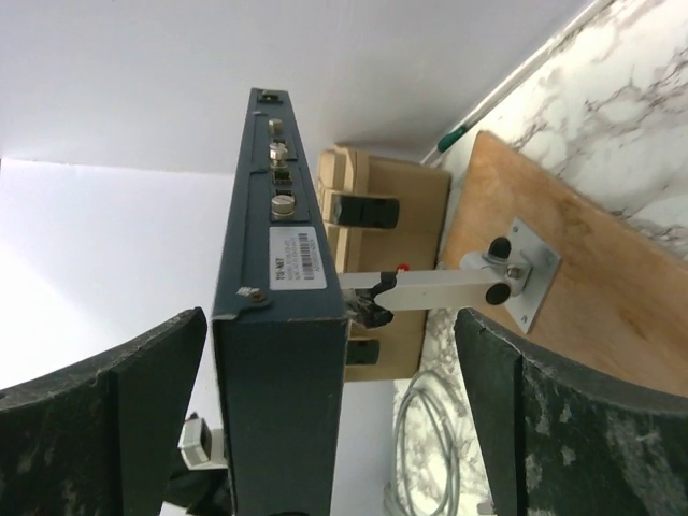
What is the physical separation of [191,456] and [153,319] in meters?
0.527

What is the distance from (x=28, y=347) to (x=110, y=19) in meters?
0.772

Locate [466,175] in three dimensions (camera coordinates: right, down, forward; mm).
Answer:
(183, -131, 649)

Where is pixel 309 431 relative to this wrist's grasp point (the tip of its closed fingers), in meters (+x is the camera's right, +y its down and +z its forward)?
(-0.009, 0.047, 0.014)

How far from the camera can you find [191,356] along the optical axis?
134mm

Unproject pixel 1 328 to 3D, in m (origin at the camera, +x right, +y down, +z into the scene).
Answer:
(-0.762, 0.149, 0.917)

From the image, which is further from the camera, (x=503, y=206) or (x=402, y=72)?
(x=402, y=72)

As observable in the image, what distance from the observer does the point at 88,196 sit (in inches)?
38.15

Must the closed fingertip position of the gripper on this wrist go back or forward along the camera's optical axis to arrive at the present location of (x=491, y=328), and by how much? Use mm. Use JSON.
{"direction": "back", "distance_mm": 32}

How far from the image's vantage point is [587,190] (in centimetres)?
40.5

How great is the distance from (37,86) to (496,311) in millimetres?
763

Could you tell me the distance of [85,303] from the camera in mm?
951

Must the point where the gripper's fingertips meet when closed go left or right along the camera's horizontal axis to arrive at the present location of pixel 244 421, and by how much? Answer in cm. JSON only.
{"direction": "left", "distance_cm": 3.1}

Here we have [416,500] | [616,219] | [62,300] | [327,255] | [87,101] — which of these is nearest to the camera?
[327,255]

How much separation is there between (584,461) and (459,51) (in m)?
0.560

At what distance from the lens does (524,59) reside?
53.3cm

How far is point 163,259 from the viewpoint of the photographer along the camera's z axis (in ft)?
3.248

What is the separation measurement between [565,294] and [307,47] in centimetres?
42.8

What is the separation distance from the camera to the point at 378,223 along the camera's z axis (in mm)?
699

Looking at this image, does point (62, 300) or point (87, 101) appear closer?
point (87, 101)

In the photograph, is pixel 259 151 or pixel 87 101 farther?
pixel 87 101

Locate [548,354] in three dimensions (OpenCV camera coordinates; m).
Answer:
(0.046, 0.021, 0.096)

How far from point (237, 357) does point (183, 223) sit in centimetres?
94.7

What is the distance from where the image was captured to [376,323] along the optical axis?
0.348 metres

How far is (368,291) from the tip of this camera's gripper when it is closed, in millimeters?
251

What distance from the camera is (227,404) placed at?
5.77 inches

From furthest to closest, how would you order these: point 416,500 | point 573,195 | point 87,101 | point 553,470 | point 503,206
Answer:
point 416,500
point 87,101
point 503,206
point 573,195
point 553,470
